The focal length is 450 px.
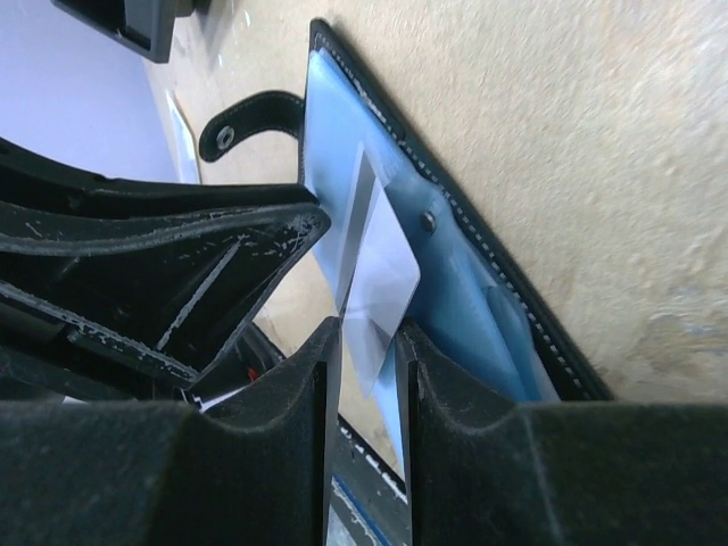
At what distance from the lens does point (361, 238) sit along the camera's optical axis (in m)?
0.165

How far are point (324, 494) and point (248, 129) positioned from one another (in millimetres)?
145

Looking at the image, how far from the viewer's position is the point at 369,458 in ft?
0.840

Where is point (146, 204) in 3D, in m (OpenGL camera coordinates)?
(-0.084, 0.028, -0.166)

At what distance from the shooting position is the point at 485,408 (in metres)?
0.075

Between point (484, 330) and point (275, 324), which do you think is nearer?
point (484, 330)

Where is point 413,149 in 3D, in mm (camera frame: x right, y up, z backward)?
(12, 36, -126)

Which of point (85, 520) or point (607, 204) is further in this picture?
point (607, 204)

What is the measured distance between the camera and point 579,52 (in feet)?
0.261

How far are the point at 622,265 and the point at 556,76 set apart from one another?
3.8 cm

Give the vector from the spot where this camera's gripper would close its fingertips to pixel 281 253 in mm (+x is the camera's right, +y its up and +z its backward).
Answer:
(-33, 26, -22)

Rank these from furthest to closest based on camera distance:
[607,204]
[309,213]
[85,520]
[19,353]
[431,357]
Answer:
1. [309,213]
2. [19,353]
3. [431,357]
4. [607,204]
5. [85,520]

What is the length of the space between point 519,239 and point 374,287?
61mm

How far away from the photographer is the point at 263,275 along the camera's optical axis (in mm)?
172

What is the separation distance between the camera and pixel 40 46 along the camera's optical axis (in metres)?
0.578

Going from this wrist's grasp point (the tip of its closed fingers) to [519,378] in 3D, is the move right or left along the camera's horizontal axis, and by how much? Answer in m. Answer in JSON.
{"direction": "right", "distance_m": 0.038}

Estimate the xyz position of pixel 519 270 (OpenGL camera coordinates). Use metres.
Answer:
(0.036, 0.002, -0.109)

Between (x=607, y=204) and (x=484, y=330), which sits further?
(x=484, y=330)

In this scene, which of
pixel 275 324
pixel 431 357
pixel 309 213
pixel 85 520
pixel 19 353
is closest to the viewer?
pixel 85 520

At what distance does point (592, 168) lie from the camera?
84 mm

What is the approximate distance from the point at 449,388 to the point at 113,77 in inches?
28.40

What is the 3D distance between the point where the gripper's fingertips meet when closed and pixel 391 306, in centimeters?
1.1

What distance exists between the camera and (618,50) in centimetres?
7.4

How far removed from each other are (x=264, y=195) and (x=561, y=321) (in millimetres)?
125

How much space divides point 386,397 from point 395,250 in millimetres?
80

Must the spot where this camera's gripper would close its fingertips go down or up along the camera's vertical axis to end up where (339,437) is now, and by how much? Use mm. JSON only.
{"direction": "down", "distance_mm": 88}

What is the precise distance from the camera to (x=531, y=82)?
9.0 centimetres
